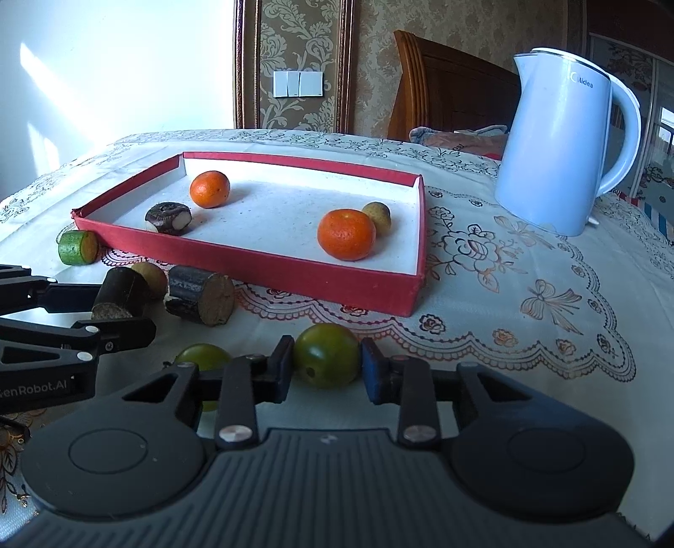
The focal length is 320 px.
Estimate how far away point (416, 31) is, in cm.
101.4
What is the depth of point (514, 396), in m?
0.07
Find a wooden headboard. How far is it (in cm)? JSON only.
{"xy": [447, 90], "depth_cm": 111.5}
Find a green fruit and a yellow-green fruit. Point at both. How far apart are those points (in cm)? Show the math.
Green fruit: at (326, 356), depth ≈ 12.5 cm
Yellow-green fruit: at (378, 212), depth ≈ 26.1 cm
Difference across the image ≈ 9.3 cm
Depth difference = 26.1 − 12.5 = 13.6 cm
Distance = √(difference across the image² + depth difference²) = √(9.3² + 13.6²) = 16.5 cm
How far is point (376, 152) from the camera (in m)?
0.51
